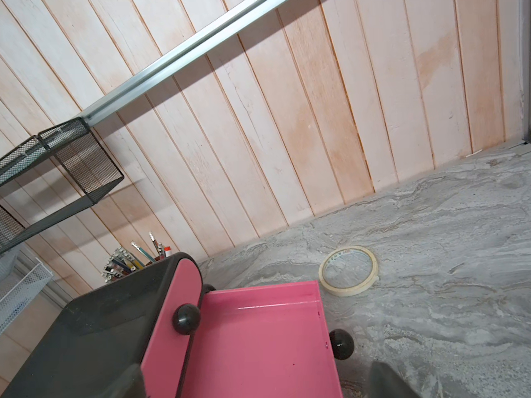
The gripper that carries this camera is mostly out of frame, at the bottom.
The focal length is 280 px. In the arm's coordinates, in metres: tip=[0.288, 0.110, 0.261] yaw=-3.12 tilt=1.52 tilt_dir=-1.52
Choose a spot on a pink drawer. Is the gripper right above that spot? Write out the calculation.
Pink drawer: pixel (262, 364)
Where the gripper would land: below the image
Gap right in the image ≈ -0.098 m
Gap up in the image ≈ 0.148 m
Image right, in the arm's axes = (cos(yaw), sin(yaw)) = (cos(-3.12), sin(-3.12)) = (-1.000, -0.022)
Image up, in the arm's axes = (-sin(yaw), cos(yaw)) = (0.022, -1.000)
Move = gap right × image right + gap up × image up = -0.098 × (-1.000, -0.022) + 0.148 × (0.022, -1.000) = (0.101, -0.146) m
New position = tip + move = (0.288, 0.110) + (0.101, -0.146) = (0.389, -0.036) m
Length of the move = √(0.101² + (-0.146)²) = 0.178 m
Lined up (within 0.02 m)? 0.178 ≥ 0.02, so no
